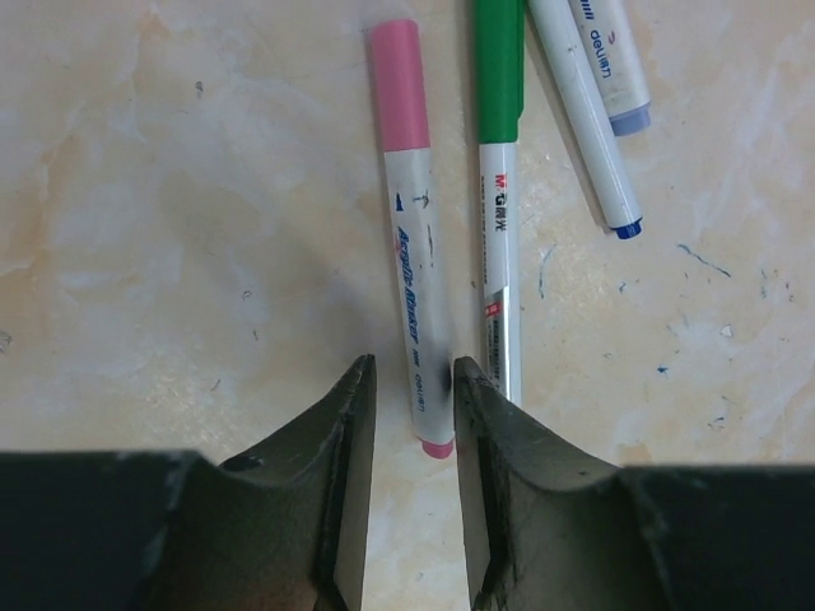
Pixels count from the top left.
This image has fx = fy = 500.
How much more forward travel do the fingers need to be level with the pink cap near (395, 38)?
About 4.8 cm.
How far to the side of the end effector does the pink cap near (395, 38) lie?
0.6 cm to the left.
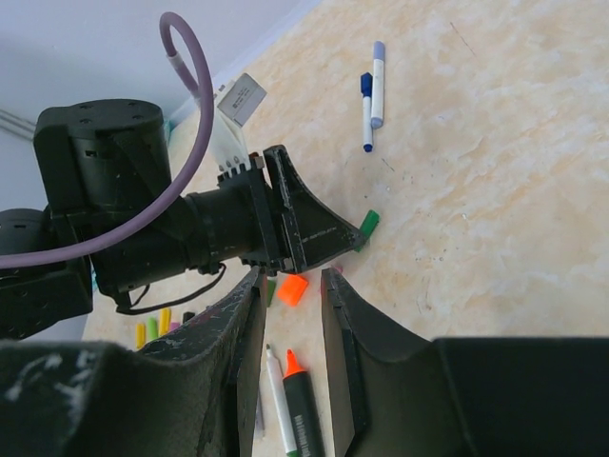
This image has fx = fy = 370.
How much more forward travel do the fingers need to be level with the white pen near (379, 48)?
About 37.0 cm.
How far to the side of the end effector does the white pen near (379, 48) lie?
9.4 cm to the right.
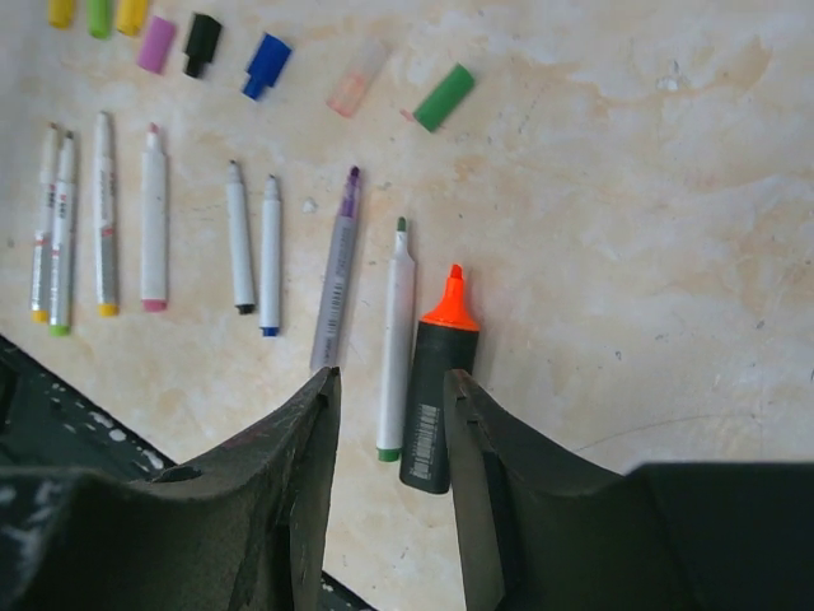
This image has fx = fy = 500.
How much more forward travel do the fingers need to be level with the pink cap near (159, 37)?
About 23.3 cm.
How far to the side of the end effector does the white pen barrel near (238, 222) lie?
8.6 cm to the left.
